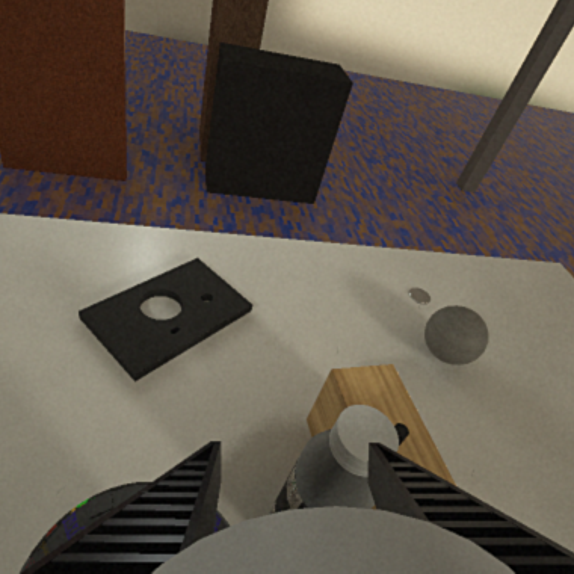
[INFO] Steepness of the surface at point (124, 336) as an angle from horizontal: 0°
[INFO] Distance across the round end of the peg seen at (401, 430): 0.9cm
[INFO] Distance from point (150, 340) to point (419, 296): 30.1cm
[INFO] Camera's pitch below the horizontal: 41°
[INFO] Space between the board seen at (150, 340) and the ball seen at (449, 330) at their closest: 16.8cm
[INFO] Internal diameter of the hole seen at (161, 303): 3.8cm
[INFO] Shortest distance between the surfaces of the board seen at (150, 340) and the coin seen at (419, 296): 18.9cm
